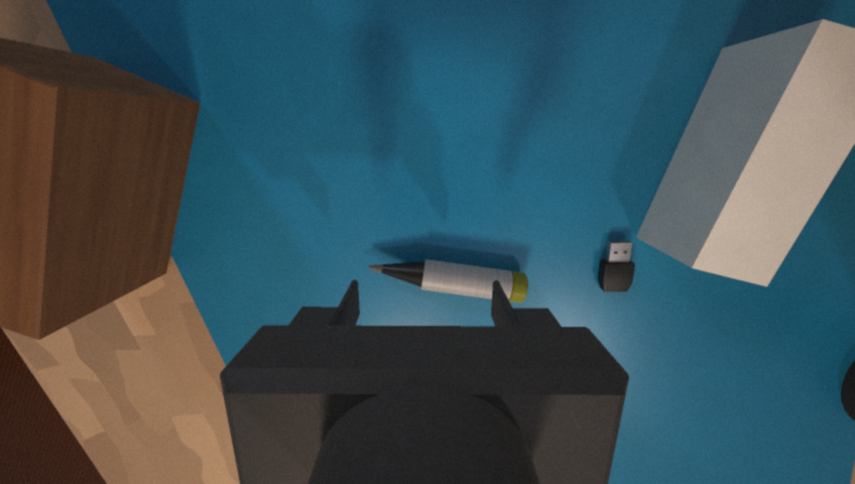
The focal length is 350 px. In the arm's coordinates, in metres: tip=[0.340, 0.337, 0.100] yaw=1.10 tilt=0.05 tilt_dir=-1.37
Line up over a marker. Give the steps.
Marker: pixel (458, 278)
Going straight down, the gripper lands at: (427, 271)
Gap right in the picture ~ 0.017 m
Gap up in the picture ~ -0.003 m
Picture right, in the arm's axes = (cos(yaw), sin(yaw)) = (cos(1.10), sin(1.10)) = (0.454, 0.891)
Picture up, in the arm's axes = (-sin(yaw), cos(yaw)) = (-0.891, 0.454)
Move = gap right * picture right + gap up * picture up = 0.017 * (0.454, 0.891) + (-0.003) * (-0.891, 0.454) = (0.010, 0.014) m
Goal = tip + move = (0.340, 0.337) + (0.010, 0.014) = (0.350, 0.351) m
Distance to move = sqrt(0.010**2 + 0.014**2) = 0.017 m
Already lined up (within 0.02 m)? 0.017 < 0.02, so yes
